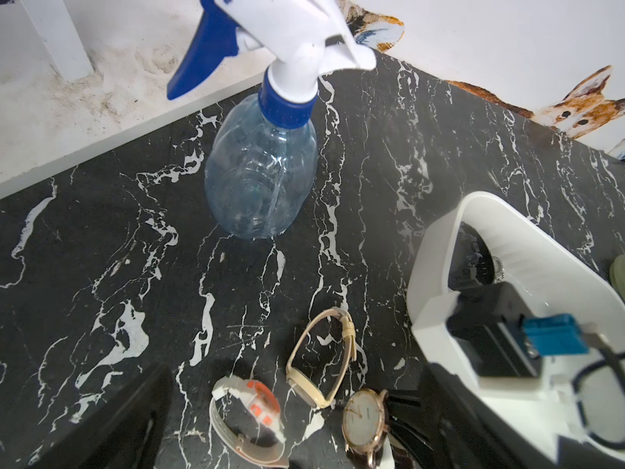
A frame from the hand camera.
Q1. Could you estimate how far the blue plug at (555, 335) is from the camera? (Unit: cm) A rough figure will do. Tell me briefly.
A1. 11 cm or so.

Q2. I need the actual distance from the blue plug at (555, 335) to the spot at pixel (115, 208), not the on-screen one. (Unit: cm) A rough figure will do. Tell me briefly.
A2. 29 cm or so.

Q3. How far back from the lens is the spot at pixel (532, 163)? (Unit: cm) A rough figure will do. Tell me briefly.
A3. 46 cm or so.

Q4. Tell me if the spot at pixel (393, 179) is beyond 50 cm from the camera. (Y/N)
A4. N

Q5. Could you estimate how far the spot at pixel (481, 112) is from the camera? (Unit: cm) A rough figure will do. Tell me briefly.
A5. Somewhere near 45 cm.

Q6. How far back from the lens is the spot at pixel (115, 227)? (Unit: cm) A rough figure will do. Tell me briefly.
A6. Looks like 21 cm.

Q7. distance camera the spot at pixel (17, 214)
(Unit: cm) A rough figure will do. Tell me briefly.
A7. 18 cm.

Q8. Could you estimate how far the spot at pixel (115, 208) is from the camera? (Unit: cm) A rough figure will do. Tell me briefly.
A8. 21 cm, roughly.

